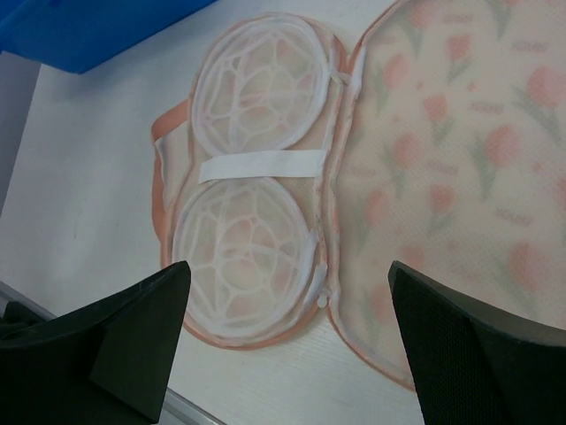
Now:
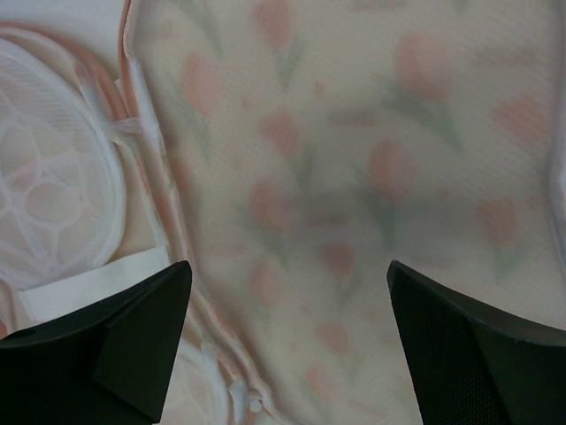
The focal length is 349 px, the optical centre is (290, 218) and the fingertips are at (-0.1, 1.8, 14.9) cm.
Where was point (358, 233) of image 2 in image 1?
[463, 182]
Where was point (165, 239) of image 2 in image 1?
[330, 146]
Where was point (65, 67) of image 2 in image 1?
[327, 38]
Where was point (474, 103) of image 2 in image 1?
out of view
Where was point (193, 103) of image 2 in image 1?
[386, 80]
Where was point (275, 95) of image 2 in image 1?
[441, 85]
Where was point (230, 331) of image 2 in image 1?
[337, 228]
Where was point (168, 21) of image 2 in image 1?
[393, 36]
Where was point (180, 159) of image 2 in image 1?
[360, 110]
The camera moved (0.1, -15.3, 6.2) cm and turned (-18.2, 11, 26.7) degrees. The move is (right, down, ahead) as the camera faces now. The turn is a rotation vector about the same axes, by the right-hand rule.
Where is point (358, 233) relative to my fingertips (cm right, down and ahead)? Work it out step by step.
In image 1: (463, 182)
Lens distortion: small
With the camera's turn undone = (463, 182) rotated by (18.2, -11, -26.7) degrees = (341, 7)
Shift in y = 7 − 233 = -226 px
Pixels from centre = 7 − 218 = -211 px
Depth = (focal length × move down − pixels from centre × move ahead) ÷ shift = (349 × (-15.3) − (-211) × 6.2) ÷ (-226) = (-5339.7 − (-1308.2)) ÷ (-226) = -4031.5 ÷ (-226) = 17.8 cm
Right of the camera = (x − centre x) × depth ÷ focal length = (358 − 290) × 17.8 ÷ 349 = 3.5 cm
Down from the camera = (y − centre y) × depth ÷ focal length = (233 − 218) × 17.8 ÷ 349 = 0.8 cm
Offset = (right, down, depth) − fingertips = (3.5, 0.8, 17.8) − (-0.1, 1.8, 14.9) = (3.6, -1.0, 2.9) cm
Between the fingers? no
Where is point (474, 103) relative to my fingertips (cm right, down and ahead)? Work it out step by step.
In image 1: out of view, so can't triangulate
Estimated depth ≈ 14.4 cm
Right of the camera = (x − centre x) × depth ÷ focal length = (474 − 290) × 14.4 ÷ 349 = 7.6 cm
Down from the camera = (y − centre y) × depth ÷ focal length = (103 − 218) × 14.4 ÷ 349 = -4.7 cm
Offset = (right, down, depth) − fingertips = (7.6, -4.7, 14.4) − (-0.1, 1.8, 14.9) = (7.7, -6.5, -0.5) cm
Between the fingers? no
